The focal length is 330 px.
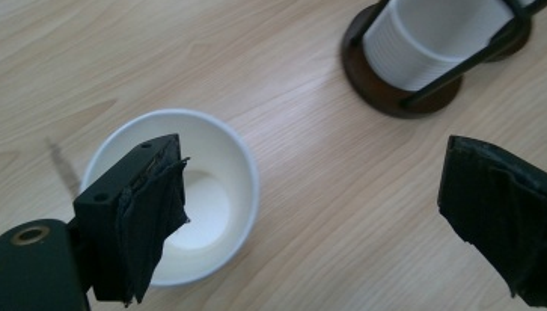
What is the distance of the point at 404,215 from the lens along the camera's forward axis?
0.247m

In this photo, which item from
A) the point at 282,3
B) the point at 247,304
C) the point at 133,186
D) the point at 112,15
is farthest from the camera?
the point at 282,3

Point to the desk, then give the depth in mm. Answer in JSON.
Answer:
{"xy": [73, 35], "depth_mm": 250}

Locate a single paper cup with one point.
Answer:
(190,193)

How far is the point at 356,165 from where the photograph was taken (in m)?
0.252

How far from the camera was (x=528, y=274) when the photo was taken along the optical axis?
69 mm

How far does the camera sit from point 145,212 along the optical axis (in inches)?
2.99

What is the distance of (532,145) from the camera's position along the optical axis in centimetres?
27.8

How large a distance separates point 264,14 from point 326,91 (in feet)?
0.282

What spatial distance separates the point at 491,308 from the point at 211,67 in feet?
0.912

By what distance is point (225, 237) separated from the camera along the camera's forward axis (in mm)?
222

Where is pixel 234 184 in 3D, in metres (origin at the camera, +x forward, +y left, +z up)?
(0.224, 0.027, -0.020)

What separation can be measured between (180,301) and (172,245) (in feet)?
0.116

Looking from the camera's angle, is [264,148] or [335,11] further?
[335,11]

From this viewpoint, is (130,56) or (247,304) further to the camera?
(130,56)

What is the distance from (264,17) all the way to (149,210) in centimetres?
23.8

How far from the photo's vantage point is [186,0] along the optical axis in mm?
270

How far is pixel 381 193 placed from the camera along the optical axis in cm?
24.9

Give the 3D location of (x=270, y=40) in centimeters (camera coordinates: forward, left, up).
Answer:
(27.1, 0.3, 9.6)
